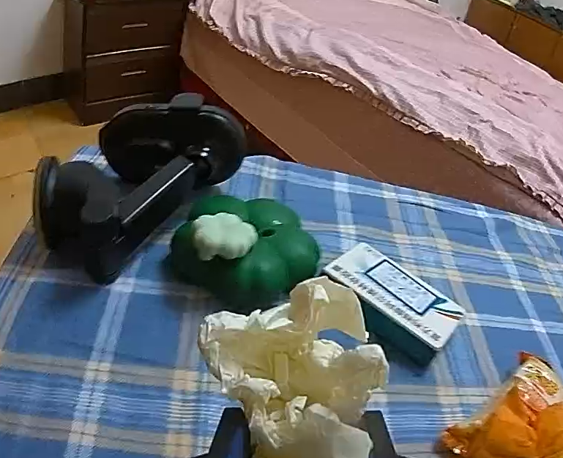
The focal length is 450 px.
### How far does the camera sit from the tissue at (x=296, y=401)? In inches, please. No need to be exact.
4 inches

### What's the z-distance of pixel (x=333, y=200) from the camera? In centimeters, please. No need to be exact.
39 centimeters

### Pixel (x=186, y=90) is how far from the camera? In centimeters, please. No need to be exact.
170 centimeters

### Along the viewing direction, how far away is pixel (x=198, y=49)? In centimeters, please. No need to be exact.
153 centimeters

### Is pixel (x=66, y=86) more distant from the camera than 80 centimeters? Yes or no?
yes

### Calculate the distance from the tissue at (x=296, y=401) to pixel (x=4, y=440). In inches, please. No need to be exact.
7 inches

